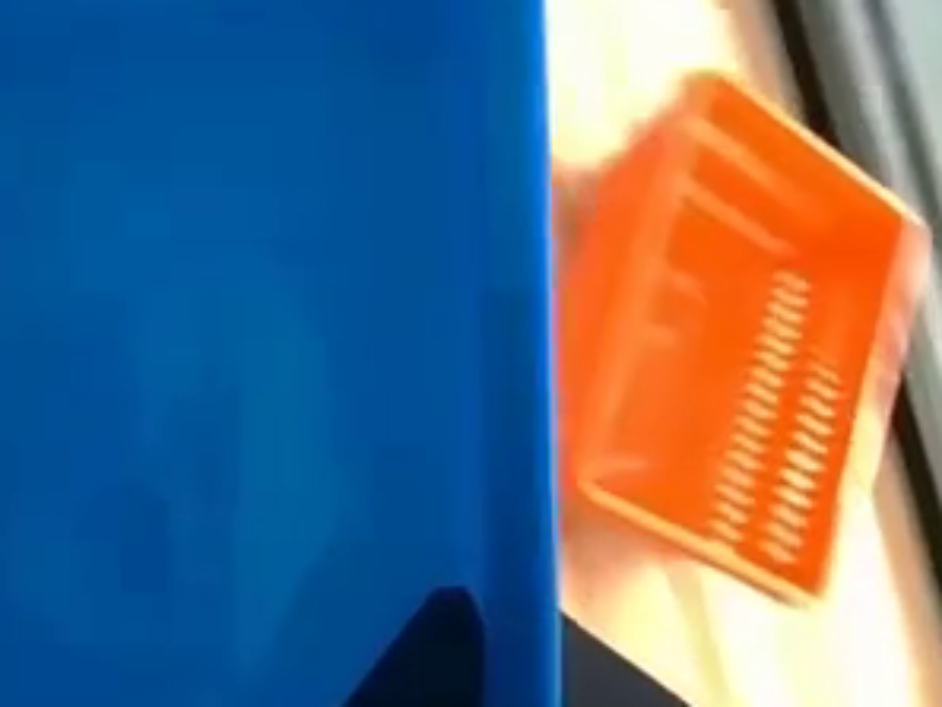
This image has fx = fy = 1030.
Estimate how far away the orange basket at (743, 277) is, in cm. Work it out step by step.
Physical size ≈ 13.3 cm
Edge pixels: (571, 256), (889, 400)
Apparent size = sqrt((889 - 571)^2 + (400 - 256)^2) = 349 px
Depth = focal length * physical size / apparent size = 1030 * 13.3 / 349 = 39.3 cm
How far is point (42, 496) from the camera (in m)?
0.179
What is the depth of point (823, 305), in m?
0.406
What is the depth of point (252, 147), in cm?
17.6
